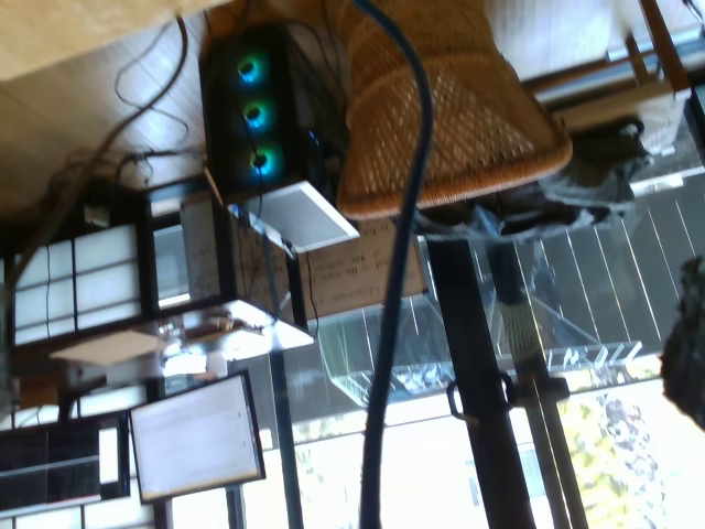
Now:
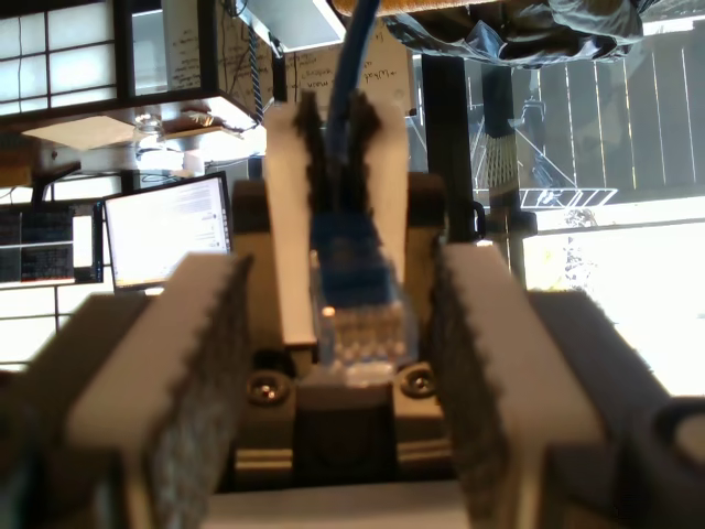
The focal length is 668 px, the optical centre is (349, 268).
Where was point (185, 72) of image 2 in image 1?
[205, 279]
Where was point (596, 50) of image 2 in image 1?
[592, 217]
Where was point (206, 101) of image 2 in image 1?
[226, 306]
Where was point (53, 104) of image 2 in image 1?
[79, 324]
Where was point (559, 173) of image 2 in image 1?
[579, 332]
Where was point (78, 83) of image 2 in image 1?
[104, 301]
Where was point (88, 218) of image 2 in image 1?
[114, 431]
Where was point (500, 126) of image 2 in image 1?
[513, 294]
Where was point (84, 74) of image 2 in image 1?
[109, 292]
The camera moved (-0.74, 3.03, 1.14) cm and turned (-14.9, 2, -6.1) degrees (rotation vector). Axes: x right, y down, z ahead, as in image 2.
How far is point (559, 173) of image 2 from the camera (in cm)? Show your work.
Match in image 1: (579, 332)
Lens distortion: small
Corrected for the turn = (579, 332) rotated by (14.9, -2, 6.1) degrees = (555, 181)
Disparity in y = 181 - 173 = 8 px, too small to triangulate
Depth by eye ~ 306.5 cm
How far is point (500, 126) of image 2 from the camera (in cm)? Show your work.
Match in image 1: (513, 294)
Lens distortion: small
Corrected for the turn = (513, 294) rotated by (14.9, -2, 6.1) degrees = (497, 135)
Disparity in y = 135 - 126 = 9 px, too small to triangulate
Depth by eye ~ 271.9 cm
